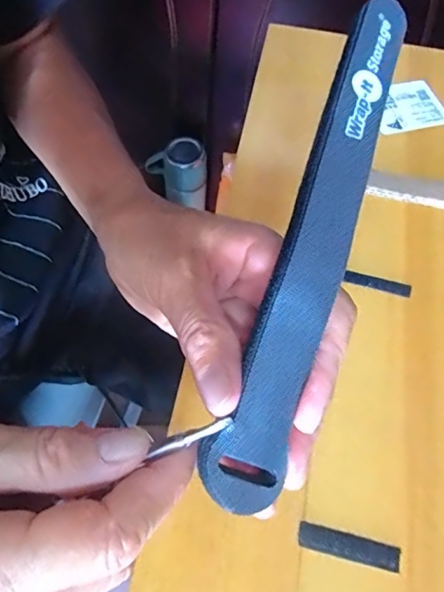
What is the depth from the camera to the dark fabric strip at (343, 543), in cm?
22.2
